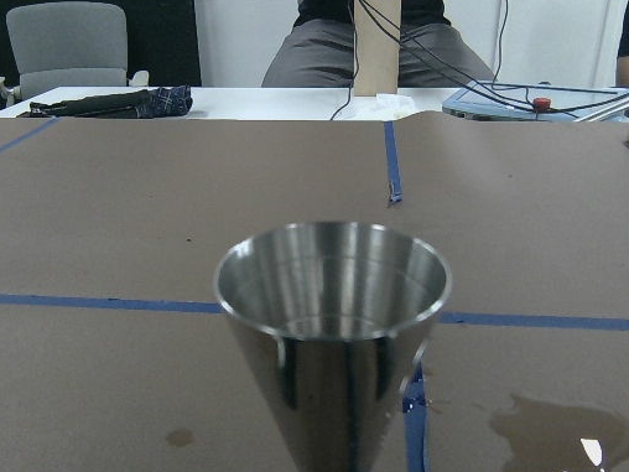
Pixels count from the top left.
depth from camera for the point at (296,426) Answer: approx. 12.4 centimeters
Looking at this photo, what's the depth of the point at (216,342)? Answer: approx. 29.3 centimeters
Work out how far the point at (369,20) is from the camera's viewpoint. Answer: approx. 118.4 centimeters
Find the depth of the point at (303,11). Answer: approx. 163.6 centimeters
What's the extra depth of the point at (89,146) beyond the point at (1,406)? Answer: approx. 35.2 centimeters
What is the depth value of the point at (426,120)? Answer: approx. 65.9 centimeters
